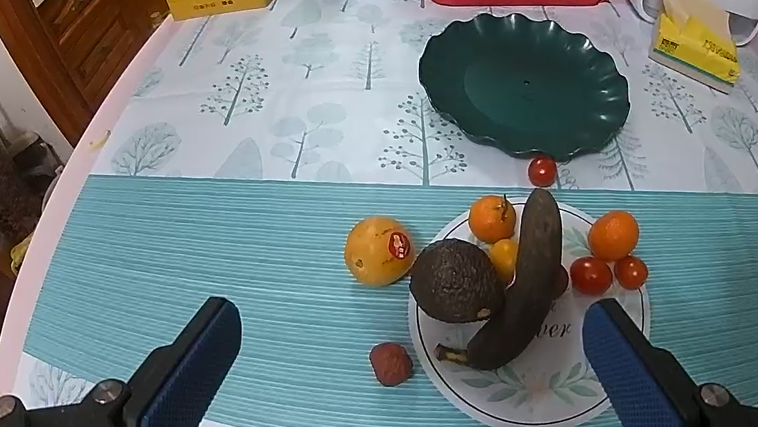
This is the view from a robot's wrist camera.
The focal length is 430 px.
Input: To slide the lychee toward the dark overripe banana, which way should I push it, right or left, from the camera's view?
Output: right
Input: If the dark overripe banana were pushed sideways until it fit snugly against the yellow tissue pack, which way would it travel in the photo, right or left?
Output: right
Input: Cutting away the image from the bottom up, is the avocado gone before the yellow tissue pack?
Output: yes
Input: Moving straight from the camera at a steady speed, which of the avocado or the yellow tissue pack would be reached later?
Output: the yellow tissue pack
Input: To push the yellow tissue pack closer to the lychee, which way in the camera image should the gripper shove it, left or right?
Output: left
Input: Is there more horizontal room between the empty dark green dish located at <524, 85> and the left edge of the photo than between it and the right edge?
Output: yes
